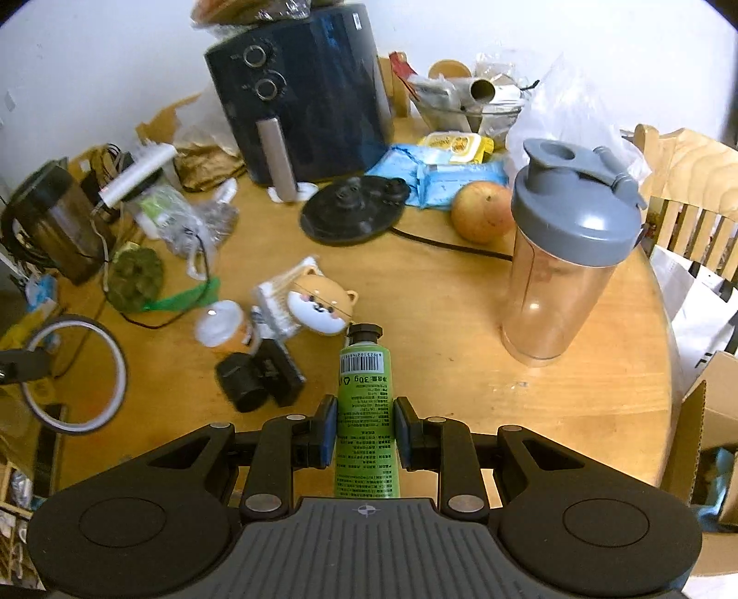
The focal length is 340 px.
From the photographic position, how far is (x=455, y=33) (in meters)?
0.50

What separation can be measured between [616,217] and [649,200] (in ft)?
1.14

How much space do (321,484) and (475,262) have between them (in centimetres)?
29.1

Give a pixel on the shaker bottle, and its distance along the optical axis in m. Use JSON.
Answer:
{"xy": [565, 258], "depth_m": 0.179}

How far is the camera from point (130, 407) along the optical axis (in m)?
0.36

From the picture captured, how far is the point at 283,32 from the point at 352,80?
4.92 inches

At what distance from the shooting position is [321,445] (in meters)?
0.10

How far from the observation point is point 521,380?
29.7 centimetres

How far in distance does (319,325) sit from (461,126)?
15.32 inches

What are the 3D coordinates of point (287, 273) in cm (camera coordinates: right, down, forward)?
(-9.1, -5.6, 39.6)

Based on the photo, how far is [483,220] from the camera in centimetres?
35.4

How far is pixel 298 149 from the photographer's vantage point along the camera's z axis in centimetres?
47.6

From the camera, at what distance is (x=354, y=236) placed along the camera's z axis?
0.43 m

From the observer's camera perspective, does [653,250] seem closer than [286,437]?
No

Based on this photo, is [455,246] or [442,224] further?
[442,224]

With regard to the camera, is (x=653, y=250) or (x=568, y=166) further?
(x=653, y=250)

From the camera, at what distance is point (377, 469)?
0.12 metres

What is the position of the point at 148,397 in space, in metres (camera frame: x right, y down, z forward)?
(-0.270, 0.094, 0.362)
